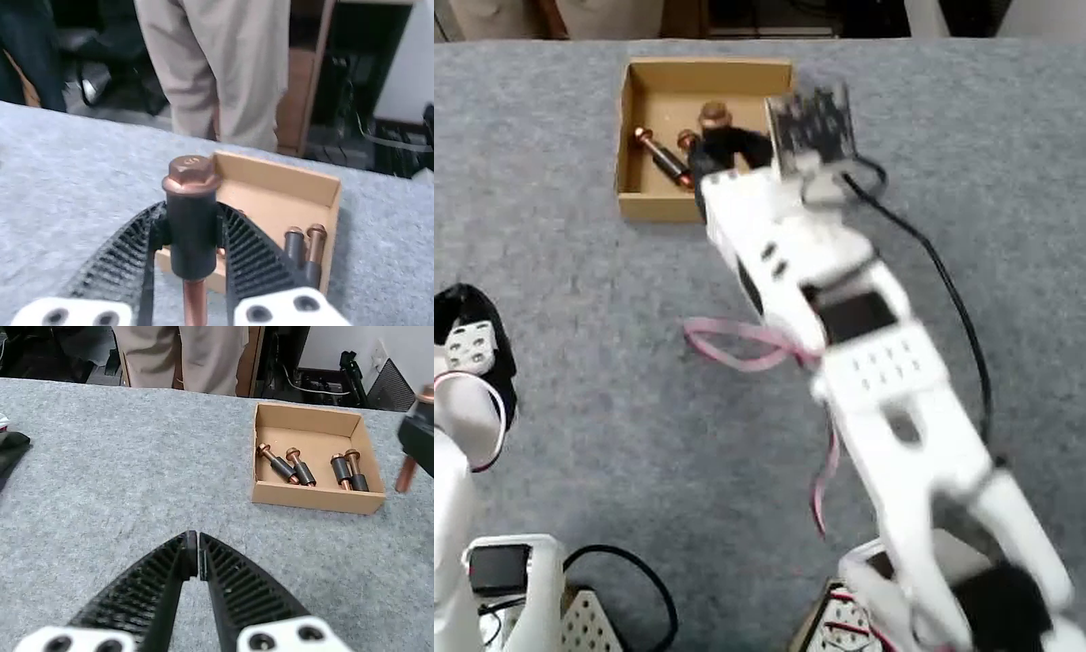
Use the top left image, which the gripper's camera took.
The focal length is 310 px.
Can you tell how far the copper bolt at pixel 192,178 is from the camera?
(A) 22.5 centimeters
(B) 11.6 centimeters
B
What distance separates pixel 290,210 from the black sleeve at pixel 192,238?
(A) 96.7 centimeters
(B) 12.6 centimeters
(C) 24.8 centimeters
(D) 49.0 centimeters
C
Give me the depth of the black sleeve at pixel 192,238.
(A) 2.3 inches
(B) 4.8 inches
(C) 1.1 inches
B
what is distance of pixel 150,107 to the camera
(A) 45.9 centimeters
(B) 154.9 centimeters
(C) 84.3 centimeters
B
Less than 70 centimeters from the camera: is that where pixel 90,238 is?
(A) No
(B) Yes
B
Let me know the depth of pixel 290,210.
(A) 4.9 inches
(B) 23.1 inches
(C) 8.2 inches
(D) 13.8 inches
D
